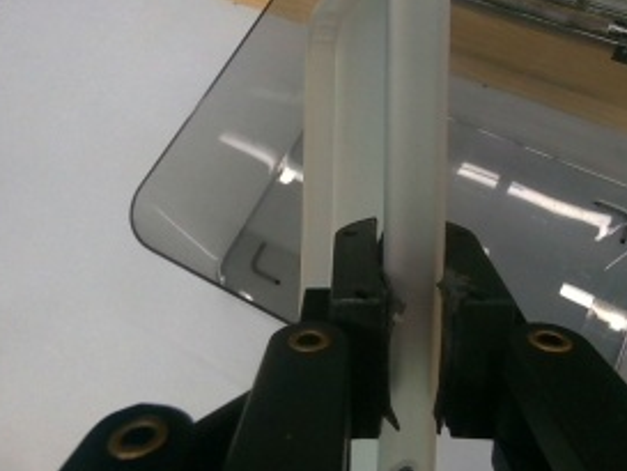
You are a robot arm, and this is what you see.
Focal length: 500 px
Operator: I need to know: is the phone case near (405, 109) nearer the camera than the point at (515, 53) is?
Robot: Yep.
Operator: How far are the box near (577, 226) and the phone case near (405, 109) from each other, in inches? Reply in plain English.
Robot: Measured point to point, the box near (577, 226) and the phone case near (405, 109) are 9.5 in apart.
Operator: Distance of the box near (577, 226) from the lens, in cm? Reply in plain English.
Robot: Looking through the camera, the box near (577, 226) is about 27.5 cm away.
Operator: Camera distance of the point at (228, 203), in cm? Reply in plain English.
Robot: Relative to the camera, the point at (228, 203) sits at a depth of 29.9 cm.
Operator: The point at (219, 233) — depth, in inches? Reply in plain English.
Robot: In camera coordinates, the point at (219, 233) has a depth of 12.2 in.
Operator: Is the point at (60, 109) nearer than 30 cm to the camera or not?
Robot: Nope.
